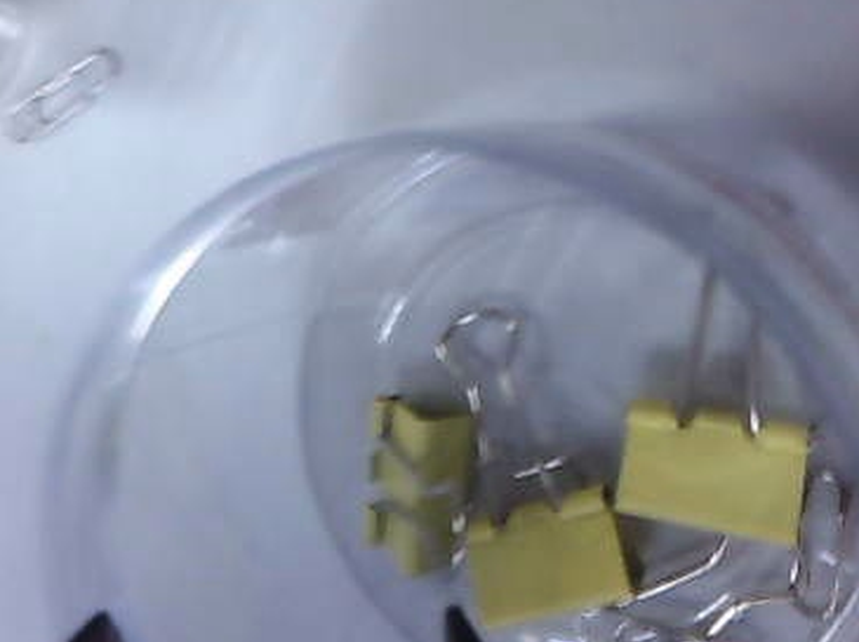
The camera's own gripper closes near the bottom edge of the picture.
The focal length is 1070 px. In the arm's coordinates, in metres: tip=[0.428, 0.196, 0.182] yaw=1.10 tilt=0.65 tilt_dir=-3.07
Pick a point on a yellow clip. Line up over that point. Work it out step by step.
Yellow clip: at (711, 476)
Where the gripper would land: (540, 429)
Error right in the image ≈ 0.029 m
Error up in the image ≈ -0.002 m
Image right, in the arm's axes = (cos(yaw), sin(yaw)) = (cos(1.10), sin(1.10)) = (0.454, 0.891)
Image up, in the arm's axes = (-sin(yaw), cos(yaw)) = (-0.891, 0.454)
Move = error right · image right + error up · image up = 0.029 · (0.454, 0.891) + (-0.002) · (-0.891, 0.454) = (0.015, 0.025) m
New position = tip + move = (0.428, 0.196) + (0.015, 0.025) = (0.443, 0.221) m
Distance to move = √(0.015² + 0.025²) = 0.029 m
Lined up to begin with (within 0.02 m)? 0.029 ≥ 0.02, so no
